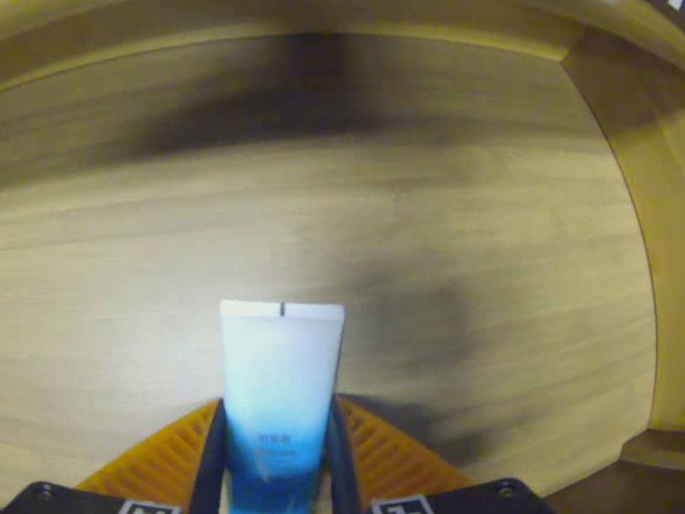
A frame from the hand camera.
The nearer to the camera, of pixel (577, 136) and pixel (62, 466), is pixel (62, 466).
The distance from pixel (577, 136) to pixel (411, 486) is 24 centimeters.
Measured from the camera, pixel (411, 486) is 8 centimeters away.
Seen from the camera, pixel (535, 229) lies at a depth of 18 centimeters.
The photo places pixel (84, 501) at a depth of 6 centimeters.
In terms of distance to the camera, between pixel (500, 114) and pixel (20, 441) the larger belongs to pixel (500, 114).
The direct distance between pixel (20, 441) and pixel (84, 501) works out to 11 centimeters.
A string stretched from pixel (535, 229) to pixel (62, 466) would measure 26 centimeters.
